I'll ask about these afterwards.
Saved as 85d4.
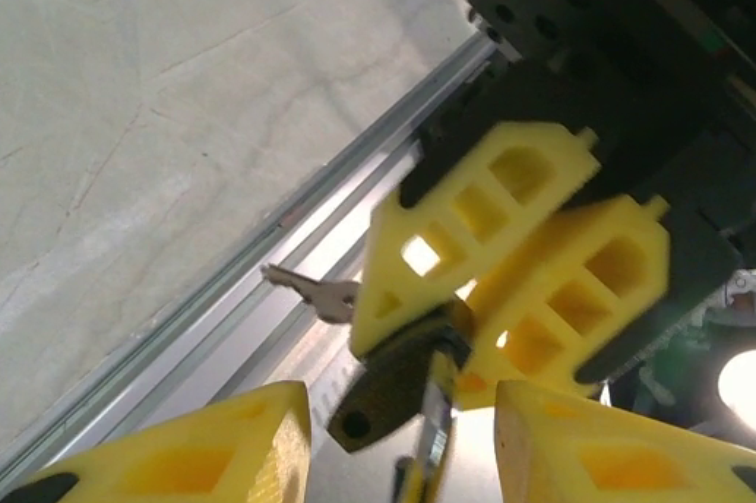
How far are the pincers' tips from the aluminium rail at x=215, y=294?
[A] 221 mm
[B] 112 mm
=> A
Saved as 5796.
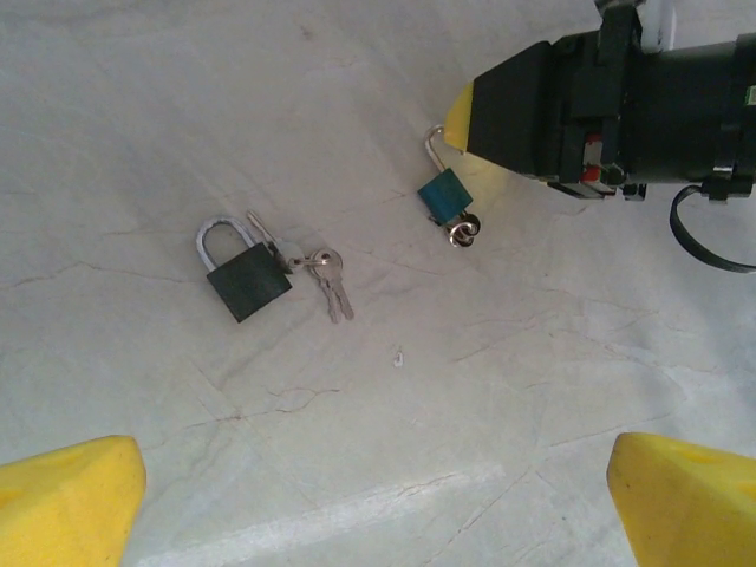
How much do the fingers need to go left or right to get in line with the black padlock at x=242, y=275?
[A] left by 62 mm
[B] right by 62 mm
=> A
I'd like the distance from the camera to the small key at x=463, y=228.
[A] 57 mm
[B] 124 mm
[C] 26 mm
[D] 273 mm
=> D
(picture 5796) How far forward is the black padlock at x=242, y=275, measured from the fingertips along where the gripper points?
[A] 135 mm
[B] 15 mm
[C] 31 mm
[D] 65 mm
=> A
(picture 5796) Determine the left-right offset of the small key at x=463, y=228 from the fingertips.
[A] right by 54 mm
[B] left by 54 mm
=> A
